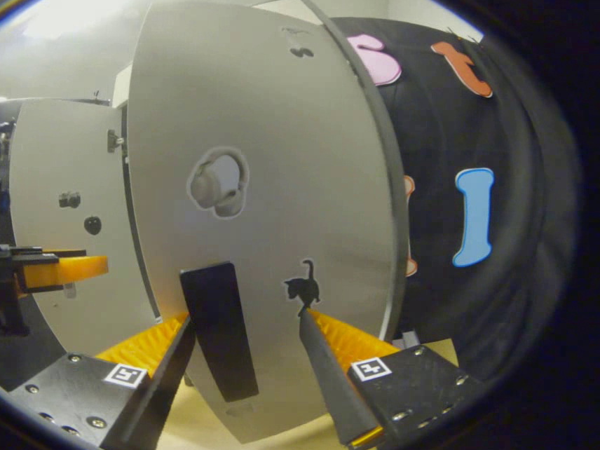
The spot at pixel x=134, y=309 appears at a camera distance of 0.35 m.
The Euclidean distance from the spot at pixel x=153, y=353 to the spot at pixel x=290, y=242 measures 0.12 m.
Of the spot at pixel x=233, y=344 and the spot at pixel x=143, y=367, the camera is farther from the spot at pixel x=233, y=344.
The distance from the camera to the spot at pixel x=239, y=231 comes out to 0.14 m.
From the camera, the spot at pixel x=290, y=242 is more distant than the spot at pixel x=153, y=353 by 0.09 m.
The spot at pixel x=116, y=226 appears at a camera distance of 0.34 m.
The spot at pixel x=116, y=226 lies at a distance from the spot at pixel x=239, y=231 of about 0.37 m.
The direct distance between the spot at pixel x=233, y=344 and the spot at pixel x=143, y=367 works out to 0.09 m.
